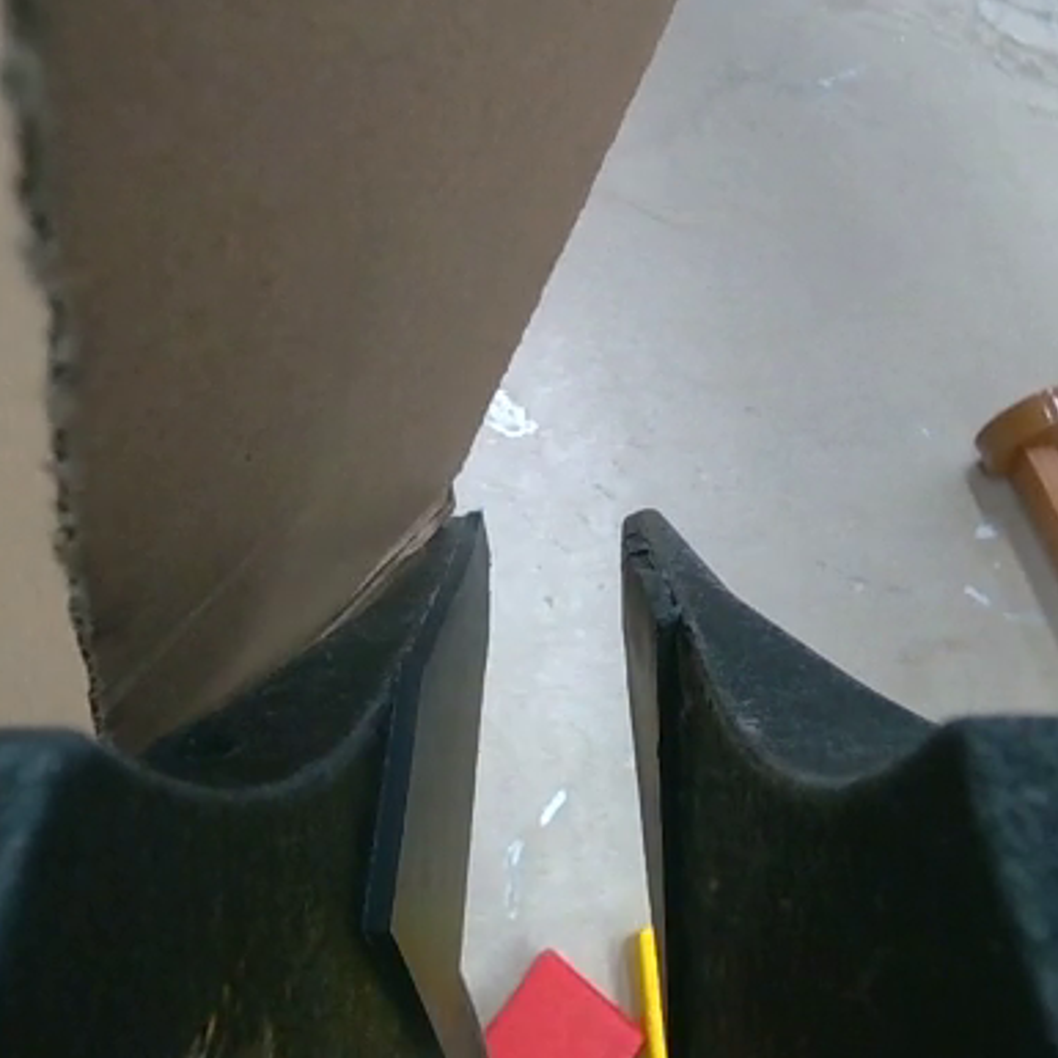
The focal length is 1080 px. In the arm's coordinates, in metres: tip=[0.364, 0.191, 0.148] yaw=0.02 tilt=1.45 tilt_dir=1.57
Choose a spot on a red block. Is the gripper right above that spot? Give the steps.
Red block: at (559, 1023)
Spot straight below the gripper: (455, 778)
Error right in the picture ≈ 0.024 m
Error up in the picture ≈ -0.053 m
Picture right, in the arm's axes = (cos(yaw), sin(yaw)) = (cos(0.02), sin(0.02)) = (1.000, 0.020)
Picture up, in the arm's axes = (-sin(yaw), cos(yaw)) = (-0.020, 1.000)
Move = error right × picture right + error up × picture up = 0.024 × (1.000, 0.020) + (-0.053) × (-0.020, 1.000) = (0.025, -0.053) m
Goal = tip + move = (0.364, 0.191) + (0.025, -0.053) = (0.389, 0.138) m
Distance to move = √(0.025² + (-0.053)²) = 0.059 m
Lined up (within 0.02 m)? 0.059 ≥ 0.02, so no
